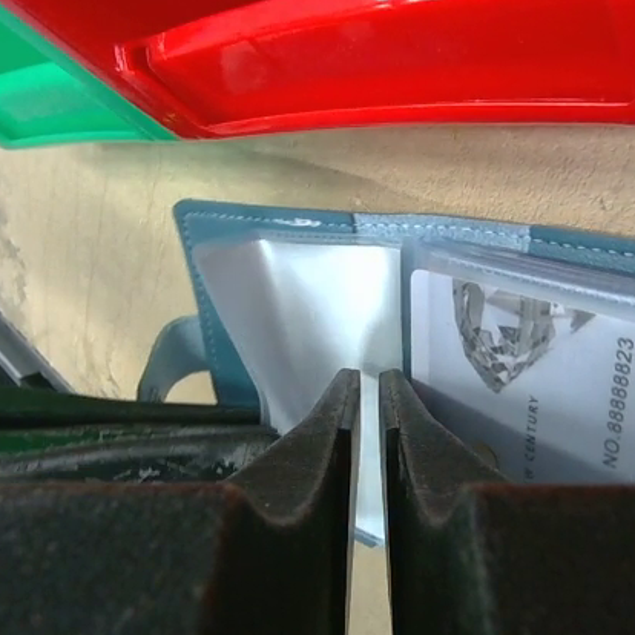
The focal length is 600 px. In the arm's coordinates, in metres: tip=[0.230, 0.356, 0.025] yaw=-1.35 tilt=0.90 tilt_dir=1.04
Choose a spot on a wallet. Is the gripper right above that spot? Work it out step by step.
Wallet: at (304, 289)
Going straight down, the gripper lands at: (406, 365)
Gap right in the image ~ -0.018 m
Gap up in the image ~ 0.022 m
Image right, in the arm's axes = (cos(yaw), sin(yaw)) = (cos(-1.35), sin(-1.35)) = (0.219, -0.976)
Image up, in the arm's axes = (-sin(yaw), cos(yaw)) = (0.976, 0.219)
Move = gap right * image right + gap up * image up = -0.018 * (0.219, -0.976) + 0.022 * (0.976, 0.219) = (0.018, 0.022) m
Goal = tip + move = (0.230, 0.356) + (0.018, 0.022) = (0.248, 0.378) m
Length of the move = sqrt(0.018**2 + 0.022**2) = 0.028 m
Lined up (within 0.02 m)? 0.028 >= 0.02, so no
